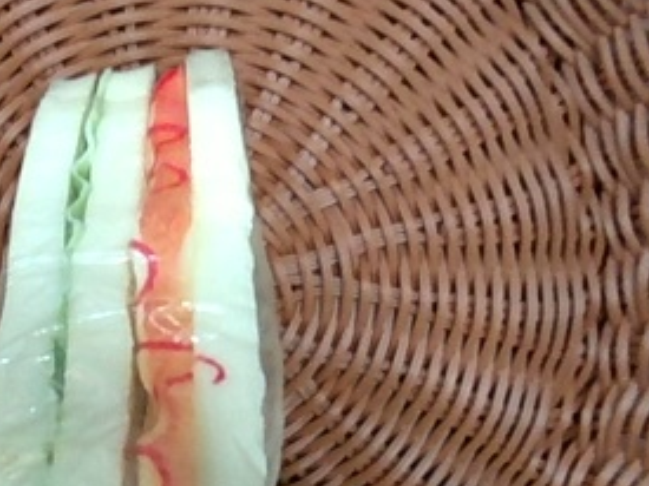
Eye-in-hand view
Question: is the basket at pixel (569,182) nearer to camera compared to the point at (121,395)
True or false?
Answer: false

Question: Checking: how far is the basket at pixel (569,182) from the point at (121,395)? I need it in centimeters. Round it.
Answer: 14

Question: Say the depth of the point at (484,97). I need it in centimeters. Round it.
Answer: 24

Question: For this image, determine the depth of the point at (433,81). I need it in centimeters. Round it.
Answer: 24

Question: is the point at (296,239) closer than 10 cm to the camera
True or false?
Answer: false

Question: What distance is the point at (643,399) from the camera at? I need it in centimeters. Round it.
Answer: 24

